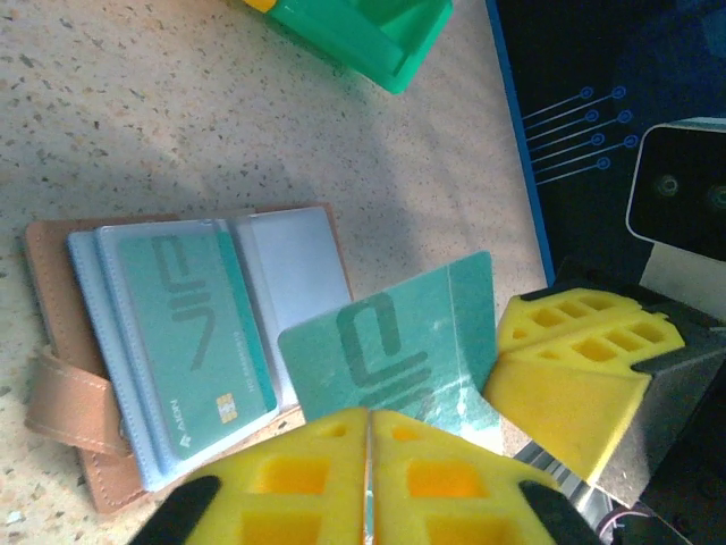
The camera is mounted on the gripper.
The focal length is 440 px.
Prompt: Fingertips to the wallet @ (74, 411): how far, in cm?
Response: 10.4 cm

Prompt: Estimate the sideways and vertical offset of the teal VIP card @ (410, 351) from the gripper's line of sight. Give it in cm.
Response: right by 1.0 cm, up by 0.8 cm

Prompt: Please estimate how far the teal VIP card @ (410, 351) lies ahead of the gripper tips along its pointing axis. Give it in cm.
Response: 1.8 cm

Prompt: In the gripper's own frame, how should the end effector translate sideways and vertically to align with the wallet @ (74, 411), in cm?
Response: left by 9.4 cm, down by 3.0 cm

